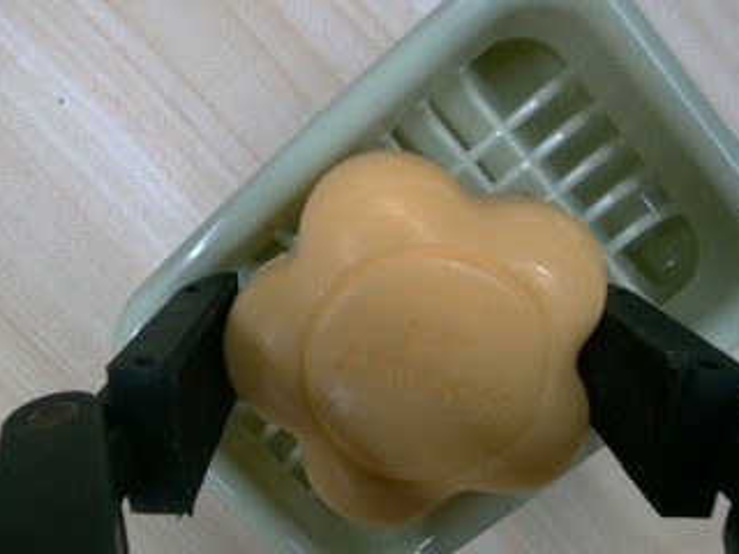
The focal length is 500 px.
The estimated depth of the point at 77,206 from the camera is 12.7 cm.
The pale green slatted soap dish at 677,174 lies at roughly 10.5 cm from the camera.
Looking through the camera, the point at 719,407 is about 6.7 cm away.
Looking through the camera, the point at 629,451 is about 7.7 cm away.
Of the two, the point at 573,188 and the orange flower-shaped soap bar at 416,335, the one nearest the camera is the orange flower-shaped soap bar at 416,335.
The camera sees the point at 315,109 at a depth of 12.1 cm.
The point at 451,88 sits 11.2 cm from the camera.
Seen from the camera, the point at 527,423 lies at a depth of 7.6 cm.
